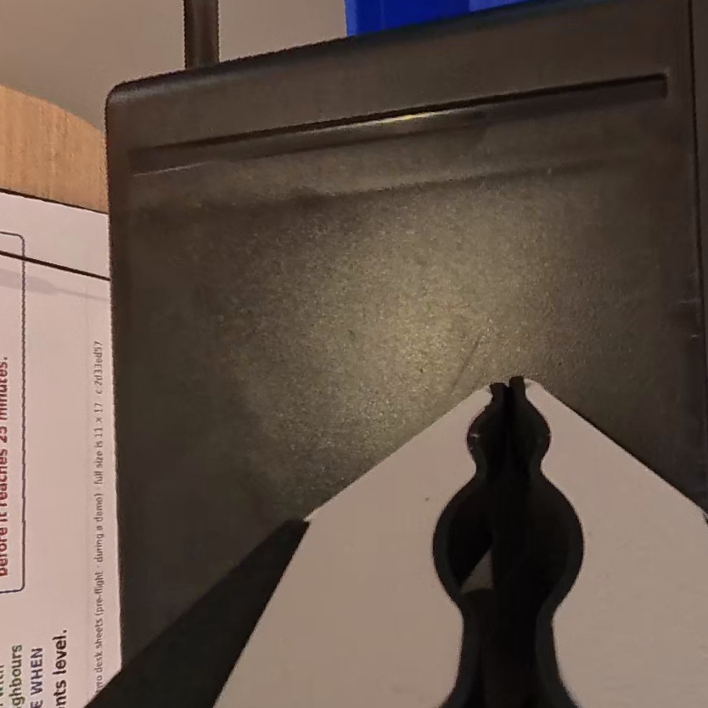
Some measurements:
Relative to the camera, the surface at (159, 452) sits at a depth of 7.3 in.
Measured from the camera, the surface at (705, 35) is 5.7 in away.
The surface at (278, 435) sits 6.8 in from the camera.
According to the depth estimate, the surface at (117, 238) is 7.9 in from the camera.
